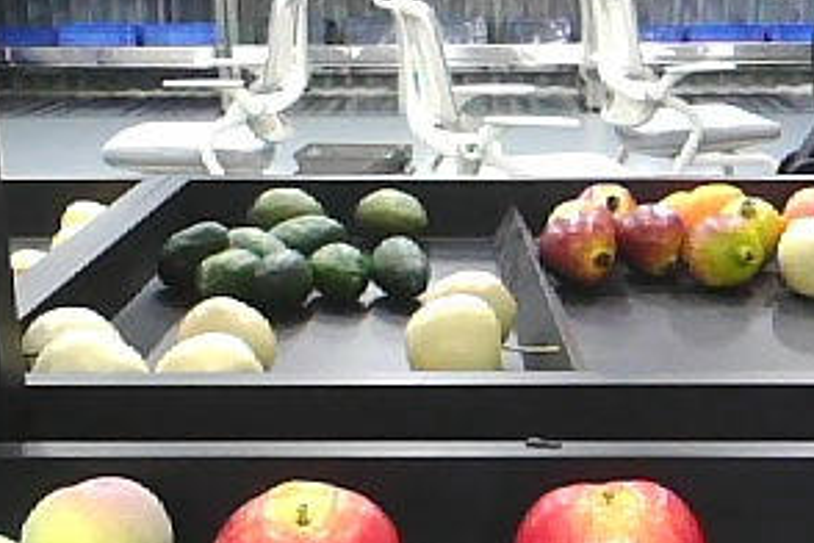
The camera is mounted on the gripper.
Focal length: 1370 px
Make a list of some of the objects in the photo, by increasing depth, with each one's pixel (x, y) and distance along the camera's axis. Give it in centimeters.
1. pale yellow fruit: [78, 350], 95.3 cm
2. pale yellow fruit: [203, 353], 96.1 cm
3. pale yellow fruit: [452, 331], 103.0 cm
4. pale yellow fruit: [233, 317], 105.2 cm
5. pale yellow fruit: [480, 283], 111.9 cm
6. dark red apple: [580, 247], 134.2 cm
7. dark red apple: [652, 236], 137.7 cm

